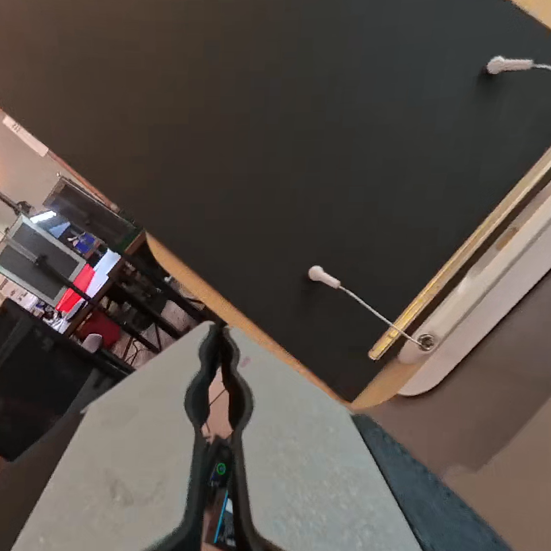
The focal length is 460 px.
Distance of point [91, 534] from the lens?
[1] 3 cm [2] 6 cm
2

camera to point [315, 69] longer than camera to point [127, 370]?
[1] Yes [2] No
2

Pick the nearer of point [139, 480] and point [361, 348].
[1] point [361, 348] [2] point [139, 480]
2

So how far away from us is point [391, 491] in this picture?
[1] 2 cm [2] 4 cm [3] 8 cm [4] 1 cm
3

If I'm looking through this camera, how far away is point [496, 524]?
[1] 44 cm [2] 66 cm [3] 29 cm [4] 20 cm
3

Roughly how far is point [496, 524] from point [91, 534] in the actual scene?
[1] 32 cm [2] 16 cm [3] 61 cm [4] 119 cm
1

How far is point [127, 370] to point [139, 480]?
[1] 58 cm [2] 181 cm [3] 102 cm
2

